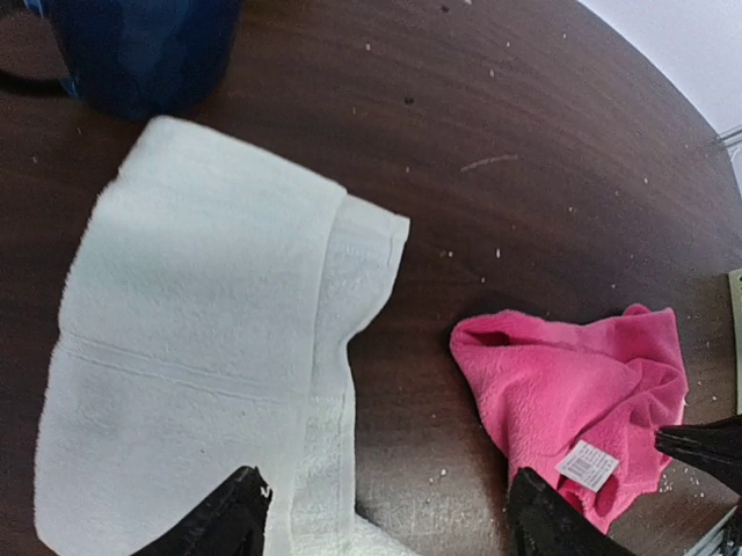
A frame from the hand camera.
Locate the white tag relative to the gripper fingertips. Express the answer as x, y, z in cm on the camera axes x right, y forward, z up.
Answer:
10.1, 6.7, -3.4
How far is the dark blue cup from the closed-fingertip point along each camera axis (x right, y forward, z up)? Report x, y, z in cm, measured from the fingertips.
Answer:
-9.1, 1.8, 14.1
